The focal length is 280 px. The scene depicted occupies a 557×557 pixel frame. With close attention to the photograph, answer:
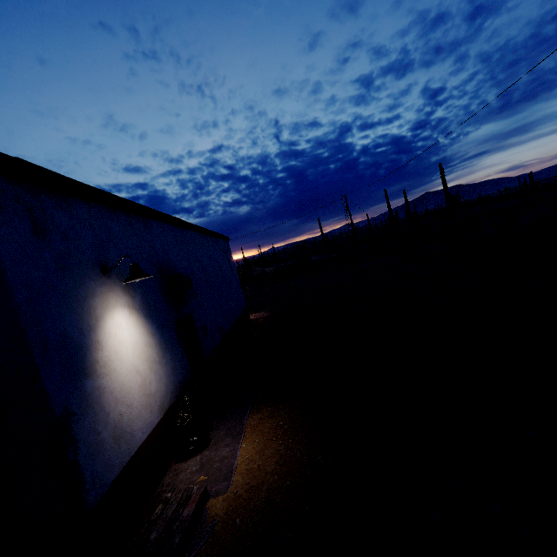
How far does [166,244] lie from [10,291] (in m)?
4.51

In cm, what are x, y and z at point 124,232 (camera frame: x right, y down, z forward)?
(-306, -91, 555)

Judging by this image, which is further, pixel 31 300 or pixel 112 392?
pixel 112 392

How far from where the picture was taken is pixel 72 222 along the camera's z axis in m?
4.20

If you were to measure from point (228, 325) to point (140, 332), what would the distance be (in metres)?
6.30

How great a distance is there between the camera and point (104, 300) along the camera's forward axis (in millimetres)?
4434

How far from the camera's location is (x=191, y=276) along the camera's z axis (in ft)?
24.4

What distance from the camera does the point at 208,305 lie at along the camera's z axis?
9.52 meters

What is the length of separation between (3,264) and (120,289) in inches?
77.1

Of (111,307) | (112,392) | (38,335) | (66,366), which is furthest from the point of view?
(111,307)

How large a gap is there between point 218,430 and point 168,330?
2373mm

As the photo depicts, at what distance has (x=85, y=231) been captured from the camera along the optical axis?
14.5 feet

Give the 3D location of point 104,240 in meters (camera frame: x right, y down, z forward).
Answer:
(-3.02, -0.66, 4.85)

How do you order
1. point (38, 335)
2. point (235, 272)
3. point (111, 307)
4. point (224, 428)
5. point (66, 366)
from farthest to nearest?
point (235, 272) → point (224, 428) → point (111, 307) → point (66, 366) → point (38, 335)

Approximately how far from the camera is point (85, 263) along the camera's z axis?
13.9ft

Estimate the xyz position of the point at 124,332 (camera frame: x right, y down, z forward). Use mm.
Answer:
(-2602, 916, 4691)

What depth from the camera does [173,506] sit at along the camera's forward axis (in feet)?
12.5

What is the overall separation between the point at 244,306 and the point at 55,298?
486 inches

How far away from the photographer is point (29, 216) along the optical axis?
3.47 metres

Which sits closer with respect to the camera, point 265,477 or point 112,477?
point 112,477

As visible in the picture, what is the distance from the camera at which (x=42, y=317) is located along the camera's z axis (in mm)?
3283

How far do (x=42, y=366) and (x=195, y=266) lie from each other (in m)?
6.29
